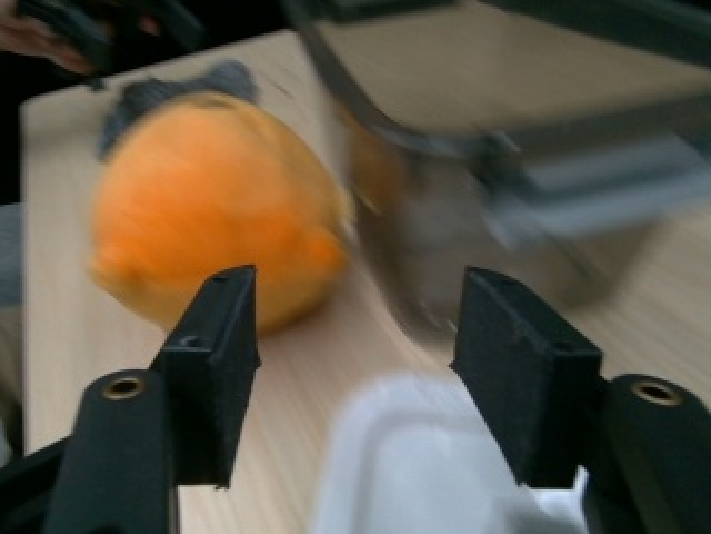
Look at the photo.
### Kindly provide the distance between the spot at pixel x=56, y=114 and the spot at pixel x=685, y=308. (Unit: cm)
about 58.3 centimetres

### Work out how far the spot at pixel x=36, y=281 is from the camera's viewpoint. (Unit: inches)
about 12.1 inches

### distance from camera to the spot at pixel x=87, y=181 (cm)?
about 39.5 centimetres

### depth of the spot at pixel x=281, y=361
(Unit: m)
about 0.253 metres

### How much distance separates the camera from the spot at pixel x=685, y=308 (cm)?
about 26.7 centimetres

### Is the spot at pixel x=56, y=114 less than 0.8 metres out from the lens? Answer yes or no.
yes

